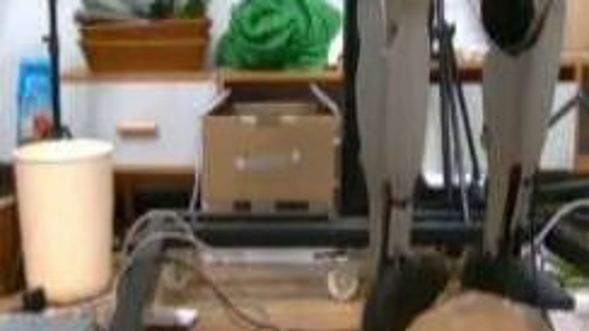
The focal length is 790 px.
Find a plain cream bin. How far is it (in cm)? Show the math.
Position in the image: (63, 175)
Edge pixels: (20, 222), (112, 222)
Size in the image = 112 - 20 = 92 px
True size: about 21.4 cm
Distance = focal length * true size / size in the image = 790 * 21.4 / 92 = 183.8 cm
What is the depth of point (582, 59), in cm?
223.9
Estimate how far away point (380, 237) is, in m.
1.125
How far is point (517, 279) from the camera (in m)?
1.232
